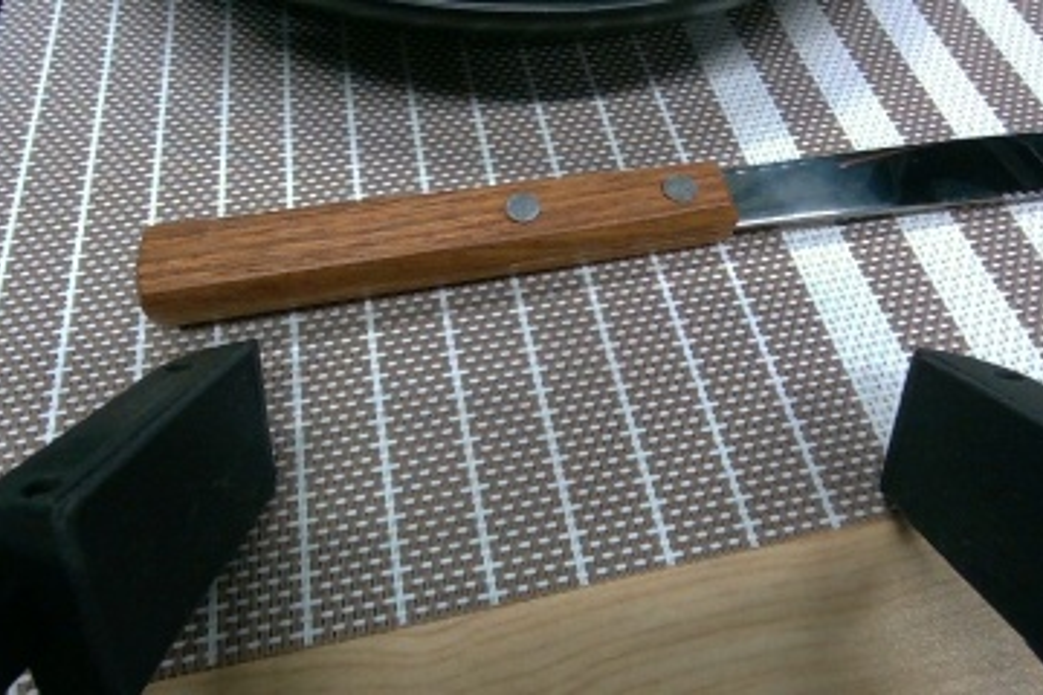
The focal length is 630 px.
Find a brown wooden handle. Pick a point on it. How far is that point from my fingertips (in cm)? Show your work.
Where the fingertips would meet: at (572, 389), depth ≈ 11.4 cm
Brown wooden handle: at (256, 264), depth ≈ 9.6 cm
Forward = object depth - fingertip depth = 9.6 - 11.4 = -1.8 cm
Right of the fingertips ≈ -5.0 cm
Down from the fingertips ≈ -2.0 cm
Total distance = √(forward² + right² + down²) = √((-1.8)² + (-5.0)² + (-2.0)²) = 5.7 cm
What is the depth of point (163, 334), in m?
0.105
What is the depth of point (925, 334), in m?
0.107
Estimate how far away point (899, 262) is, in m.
0.113
